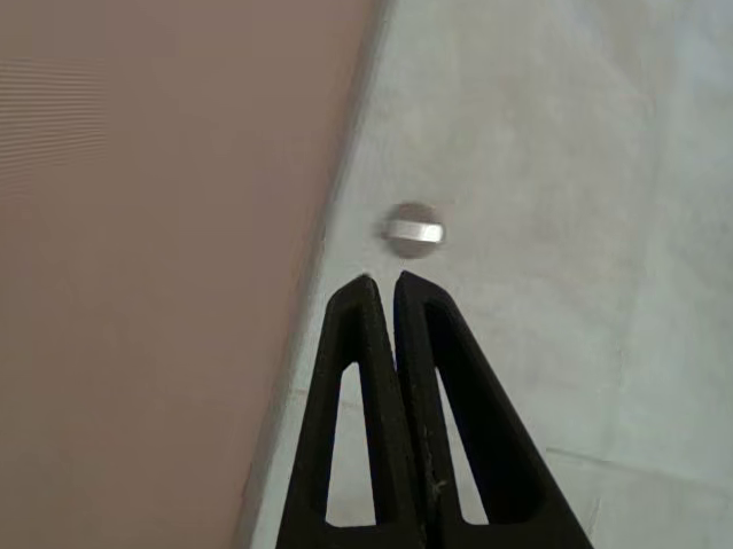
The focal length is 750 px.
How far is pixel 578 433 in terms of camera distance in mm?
702

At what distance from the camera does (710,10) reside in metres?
0.832

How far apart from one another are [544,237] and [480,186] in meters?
0.084

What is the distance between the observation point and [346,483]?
2.295ft

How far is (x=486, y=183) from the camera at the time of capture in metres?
0.783

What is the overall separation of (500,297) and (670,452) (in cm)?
21.3

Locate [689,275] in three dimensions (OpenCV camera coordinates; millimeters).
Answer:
(314, 2, 743)

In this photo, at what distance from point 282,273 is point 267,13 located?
8.46 inches

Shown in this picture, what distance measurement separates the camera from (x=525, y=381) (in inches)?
28.36

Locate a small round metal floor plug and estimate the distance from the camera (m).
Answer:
[412,232], 0.769 m

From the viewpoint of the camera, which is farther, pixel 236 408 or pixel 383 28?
pixel 383 28

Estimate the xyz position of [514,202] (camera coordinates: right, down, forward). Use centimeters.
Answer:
(14.9, -7.2, 77.5)

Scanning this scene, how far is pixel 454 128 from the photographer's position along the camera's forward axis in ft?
2.633

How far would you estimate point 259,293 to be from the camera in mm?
584

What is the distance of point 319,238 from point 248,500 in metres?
0.265

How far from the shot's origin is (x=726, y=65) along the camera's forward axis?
811mm

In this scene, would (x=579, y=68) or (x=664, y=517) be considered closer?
(x=664, y=517)
